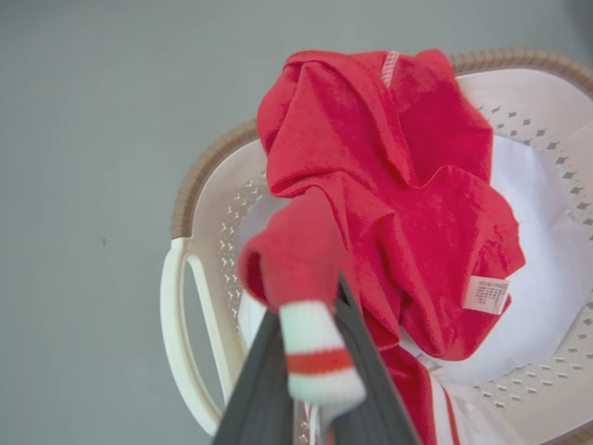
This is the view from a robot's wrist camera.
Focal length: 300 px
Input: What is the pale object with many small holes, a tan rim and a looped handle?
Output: A laundry basket
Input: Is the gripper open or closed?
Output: Closed, pinching fabric
Input: Is the gap between the camera and the white perforated basket seen at (588, 185) smaller than 50 cm? Yes or no?
Output: yes
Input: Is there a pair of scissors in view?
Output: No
